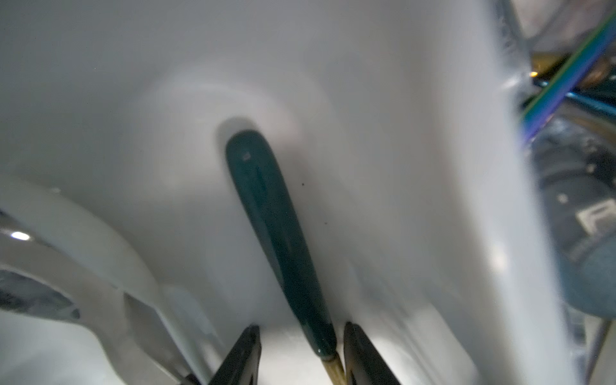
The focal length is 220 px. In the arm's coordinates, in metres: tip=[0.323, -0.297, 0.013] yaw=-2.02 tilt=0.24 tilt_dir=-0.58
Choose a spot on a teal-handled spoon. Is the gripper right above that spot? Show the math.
Teal-handled spoon: at (267, 216)
Going straight down, the gripper lands at: (302, 326)
Gap right in the image ~ -0.012 m
Gap up in the image ~ 0.050 m
Image right, in the arm's axes = (cos(yaw), sin(yaw)) = (cos(-2.02), sin(-2.02)) = (-0.434, -0.901)
Image up, in the arm's axes = (-sin(yaw), cos(yaw)) = (0.901, -0.434)
Move = gap right * image right + gap up * image up = -0.012 * (-0.434, -0.901) + 0.050 * (0.901, -0.434) = (0.050, -0.011) m
Target = tip + move = (0.323, -0.297) + (0.050, -0.011) = (0.373, -0.308) m
Length of the move = sqrt(0.050**2 + (-0.011)**2) = 0.051 m
Lined up (within 0.02 m)? 0.051 >= 0.02, so no
